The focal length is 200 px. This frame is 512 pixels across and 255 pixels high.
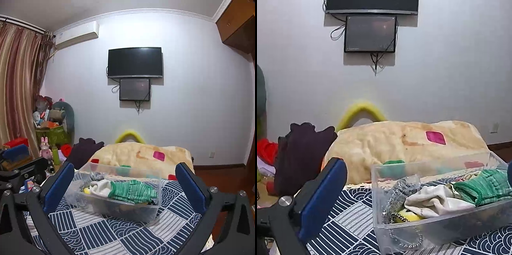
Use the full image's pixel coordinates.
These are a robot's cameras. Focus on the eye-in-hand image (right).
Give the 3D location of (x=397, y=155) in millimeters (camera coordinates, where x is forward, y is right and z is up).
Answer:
(748, 48, -107)

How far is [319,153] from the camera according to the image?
78.7cm

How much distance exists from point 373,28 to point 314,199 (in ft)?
4.87

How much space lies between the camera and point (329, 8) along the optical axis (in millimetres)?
1294

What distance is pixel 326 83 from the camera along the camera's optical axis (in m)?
1.55

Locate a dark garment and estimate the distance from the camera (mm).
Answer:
[299, 153], 758 mm

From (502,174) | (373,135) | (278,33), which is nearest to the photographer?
(502,174)

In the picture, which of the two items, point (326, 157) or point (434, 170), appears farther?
point (326, 157)

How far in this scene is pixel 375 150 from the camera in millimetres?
782

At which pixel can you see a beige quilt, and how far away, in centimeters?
[408, 143], 80.3 centimeters

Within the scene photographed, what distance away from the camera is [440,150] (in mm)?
772

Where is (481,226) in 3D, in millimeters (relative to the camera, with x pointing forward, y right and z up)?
(254, 138, -159)

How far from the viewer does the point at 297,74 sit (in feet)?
4.95

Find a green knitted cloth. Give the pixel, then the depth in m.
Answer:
[487,185], 0.265 m

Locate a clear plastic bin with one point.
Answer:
(453, 230)

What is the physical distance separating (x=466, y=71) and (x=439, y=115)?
1.513 ft

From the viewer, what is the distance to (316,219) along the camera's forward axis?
0.289ft

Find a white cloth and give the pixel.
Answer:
(437, 200)

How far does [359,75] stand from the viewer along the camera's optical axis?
61.09 inches

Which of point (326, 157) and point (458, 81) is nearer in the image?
point (326, 157)

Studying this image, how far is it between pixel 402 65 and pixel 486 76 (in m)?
0.79

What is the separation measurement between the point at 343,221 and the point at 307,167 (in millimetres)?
453
